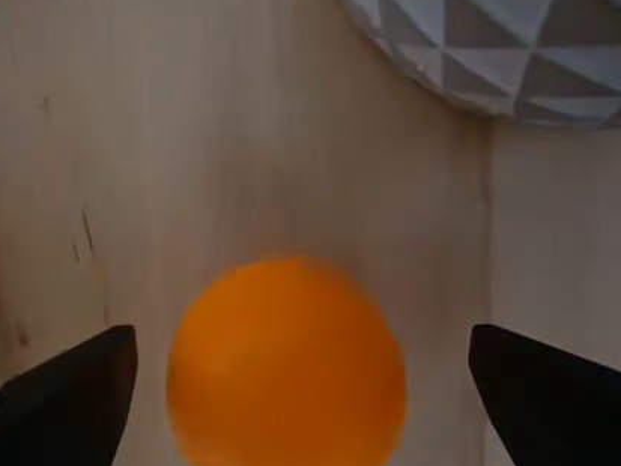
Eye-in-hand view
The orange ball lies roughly 1.9 cm from the fingertips.
